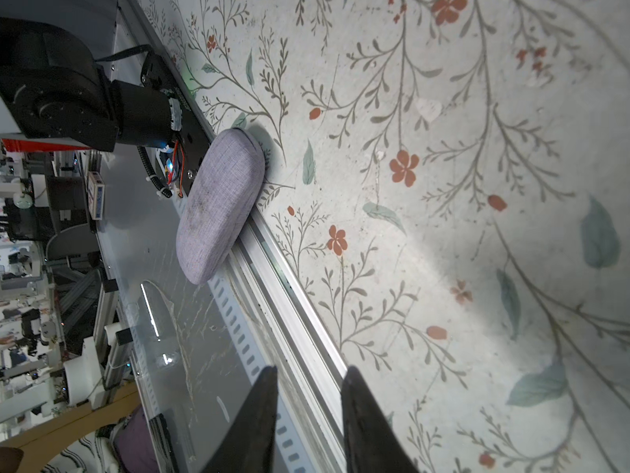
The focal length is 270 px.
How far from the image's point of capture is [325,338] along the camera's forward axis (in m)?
0.206

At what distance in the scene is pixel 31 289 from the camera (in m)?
2.336

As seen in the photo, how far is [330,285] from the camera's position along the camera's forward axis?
19.5 cm

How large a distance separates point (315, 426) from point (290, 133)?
22.3 centimetres

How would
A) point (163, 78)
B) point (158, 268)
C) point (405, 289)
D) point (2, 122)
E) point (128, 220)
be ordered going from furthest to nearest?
point (128, 220) > point (158, 268) > point (163, 78) > point (2, 122) > point (405, 289)

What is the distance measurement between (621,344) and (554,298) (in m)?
0.023

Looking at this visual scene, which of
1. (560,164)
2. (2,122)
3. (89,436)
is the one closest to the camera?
(560,164)

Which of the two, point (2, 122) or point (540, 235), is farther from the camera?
point (2, 122)

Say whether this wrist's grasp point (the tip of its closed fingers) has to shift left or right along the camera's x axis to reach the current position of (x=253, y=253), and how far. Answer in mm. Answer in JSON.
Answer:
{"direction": "left", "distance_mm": 58}

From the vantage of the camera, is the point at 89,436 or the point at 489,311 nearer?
the point at 489,311

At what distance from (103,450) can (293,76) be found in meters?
0.955

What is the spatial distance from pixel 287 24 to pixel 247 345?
27.1cm

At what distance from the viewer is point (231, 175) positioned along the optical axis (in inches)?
8.31

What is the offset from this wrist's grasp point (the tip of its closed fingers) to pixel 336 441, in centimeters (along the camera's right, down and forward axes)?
(1.9, 10.1, 11.5)

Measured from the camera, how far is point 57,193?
606 millimetres

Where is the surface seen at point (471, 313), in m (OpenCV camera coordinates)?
(0.079, 0.037, 0.137)

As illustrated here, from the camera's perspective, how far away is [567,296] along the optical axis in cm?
11.2

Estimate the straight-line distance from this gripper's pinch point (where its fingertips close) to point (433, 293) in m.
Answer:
0.088

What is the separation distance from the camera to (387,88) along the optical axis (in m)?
0.153

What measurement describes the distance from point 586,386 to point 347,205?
13.6 cm

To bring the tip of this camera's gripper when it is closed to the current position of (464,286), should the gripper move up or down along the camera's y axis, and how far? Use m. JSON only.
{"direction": "up", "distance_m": 0.024}

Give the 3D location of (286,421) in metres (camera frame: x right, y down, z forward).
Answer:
(-0.026, 0.157, 0.244)

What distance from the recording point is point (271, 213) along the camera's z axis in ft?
0.756

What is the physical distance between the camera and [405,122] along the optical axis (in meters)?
0.148

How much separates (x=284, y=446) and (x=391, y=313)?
0.584 ft

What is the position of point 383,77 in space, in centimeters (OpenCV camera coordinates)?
(4.0, -8.7, 15.4)

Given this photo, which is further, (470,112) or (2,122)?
(2,122)
